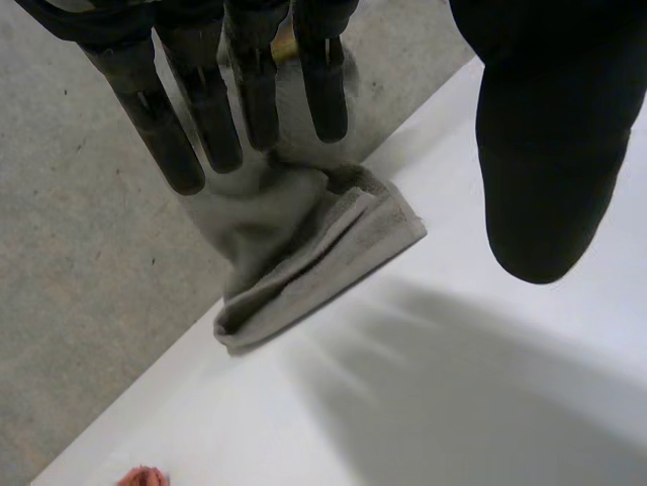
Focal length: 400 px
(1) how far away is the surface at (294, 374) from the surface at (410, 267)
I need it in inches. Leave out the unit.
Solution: 4.1
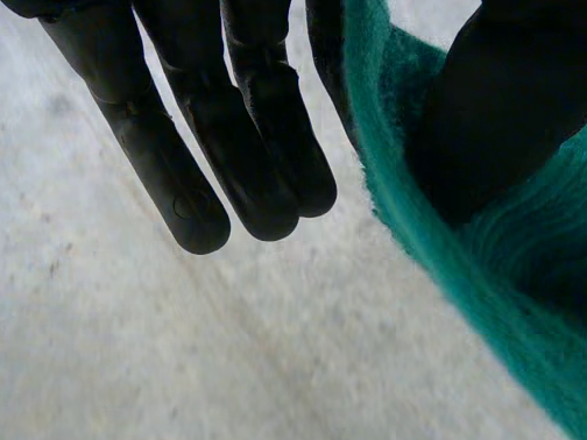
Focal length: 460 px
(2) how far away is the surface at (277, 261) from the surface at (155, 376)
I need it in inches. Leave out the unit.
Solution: 10.2
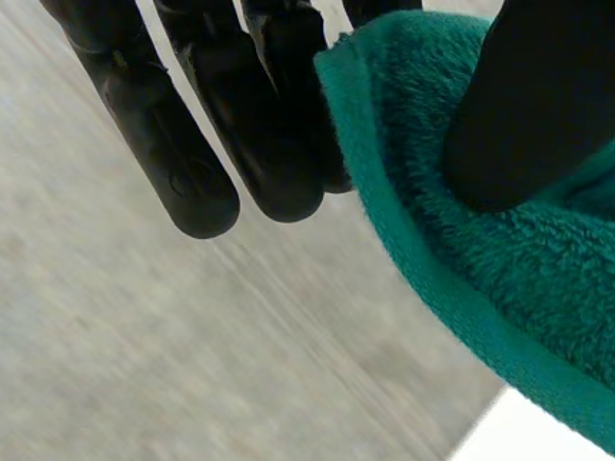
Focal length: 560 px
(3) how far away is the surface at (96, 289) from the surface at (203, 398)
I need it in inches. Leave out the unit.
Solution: 5.1
